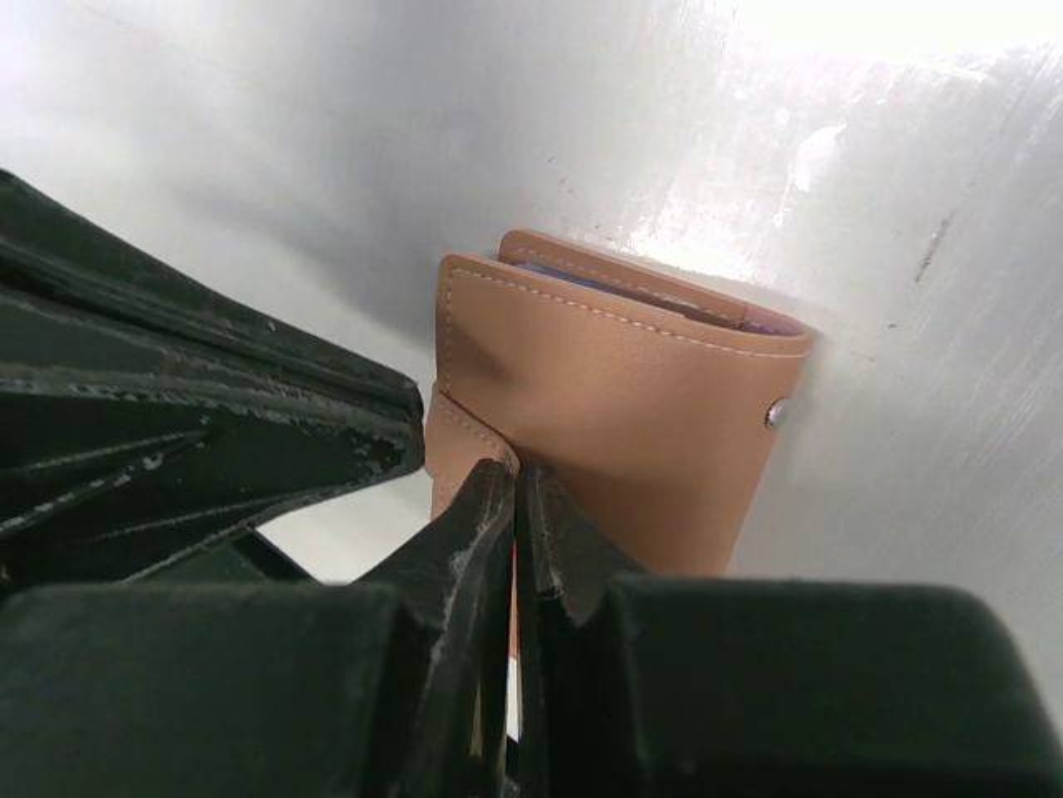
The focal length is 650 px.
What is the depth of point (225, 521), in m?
0.121
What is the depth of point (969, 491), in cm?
12.2
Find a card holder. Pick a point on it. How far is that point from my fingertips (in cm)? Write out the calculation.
Where the fingertips would meet: pixel (516, 476), depth ~ 14.9 cm
Card holder: pixel (607, 369), depth ~ 13.3 cm
Forward = object depth - fingertip depth = 13.3 - 14.9 = -1.6 cm
Right of the fingertips ~ 1.9 cm
Down from the fingertips ~ -2.4 cm
Straight-line distance = sqrt(forward**2 + right**2 + down**2) = sqrt((-1.6)**2 + 1.9**2 + (-2.4)**2) = 3.5 cm
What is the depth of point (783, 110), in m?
0.118
